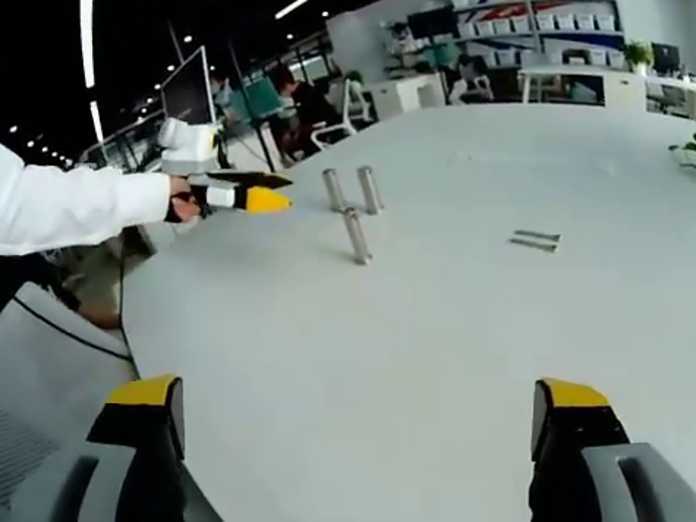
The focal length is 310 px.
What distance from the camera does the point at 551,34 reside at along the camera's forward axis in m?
3.149

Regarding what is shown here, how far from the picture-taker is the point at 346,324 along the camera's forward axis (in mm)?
265

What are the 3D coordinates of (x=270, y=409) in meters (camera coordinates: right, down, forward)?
(-0.057, 0.112, 0.208)

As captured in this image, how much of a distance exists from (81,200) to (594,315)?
50.9cm

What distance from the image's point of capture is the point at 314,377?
0.738 feet

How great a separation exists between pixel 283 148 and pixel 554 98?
4116 mm

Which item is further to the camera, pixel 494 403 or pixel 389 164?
pixel 389 164

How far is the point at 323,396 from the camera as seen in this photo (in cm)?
20.8

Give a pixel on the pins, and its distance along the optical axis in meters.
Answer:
(356,236), 0.313 meters

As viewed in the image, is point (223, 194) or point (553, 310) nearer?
point (553, 310)

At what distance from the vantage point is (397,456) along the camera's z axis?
6.13 inches

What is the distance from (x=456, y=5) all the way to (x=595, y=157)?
227.40 inches

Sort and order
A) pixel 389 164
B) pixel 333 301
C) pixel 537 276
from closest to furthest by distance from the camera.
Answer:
pixel 537 276
pixel 333 301
pixel 389 164

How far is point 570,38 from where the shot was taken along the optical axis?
296.1cm

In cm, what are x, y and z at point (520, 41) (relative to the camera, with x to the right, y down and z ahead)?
(293.6, -361.2, 360.5)

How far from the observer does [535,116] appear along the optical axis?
2.207 feet

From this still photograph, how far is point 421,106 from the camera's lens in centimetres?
351.7

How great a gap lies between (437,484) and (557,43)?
5.764 m
